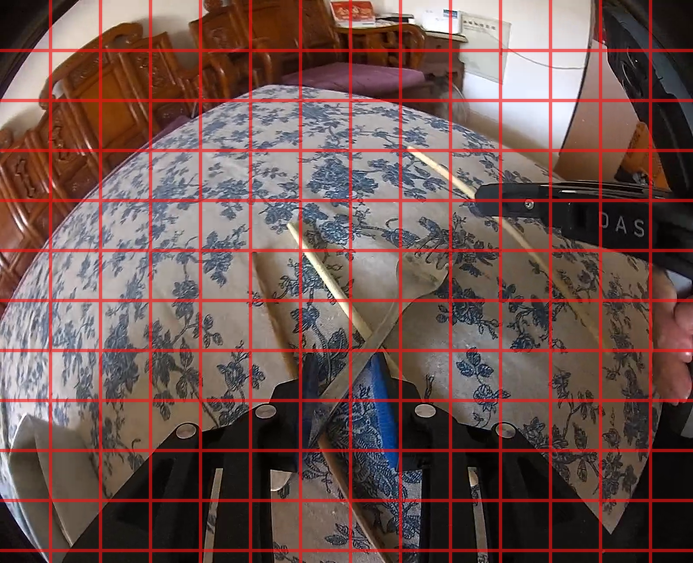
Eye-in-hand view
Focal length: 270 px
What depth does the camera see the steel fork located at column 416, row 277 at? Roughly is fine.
0.15 metres
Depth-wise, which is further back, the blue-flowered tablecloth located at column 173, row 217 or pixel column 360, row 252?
the blue-flowered tablecloth located at column 173, row 217
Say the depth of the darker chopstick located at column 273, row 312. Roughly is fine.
0.15 metres
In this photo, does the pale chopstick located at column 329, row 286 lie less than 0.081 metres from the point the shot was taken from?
no
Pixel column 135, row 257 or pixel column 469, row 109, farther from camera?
pixel column 469, row 109
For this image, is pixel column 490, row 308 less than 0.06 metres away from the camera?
no
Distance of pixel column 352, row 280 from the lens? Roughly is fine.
0.16 metres
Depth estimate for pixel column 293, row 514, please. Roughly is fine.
0.09 metres
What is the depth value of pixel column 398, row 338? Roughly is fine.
0.14 metres
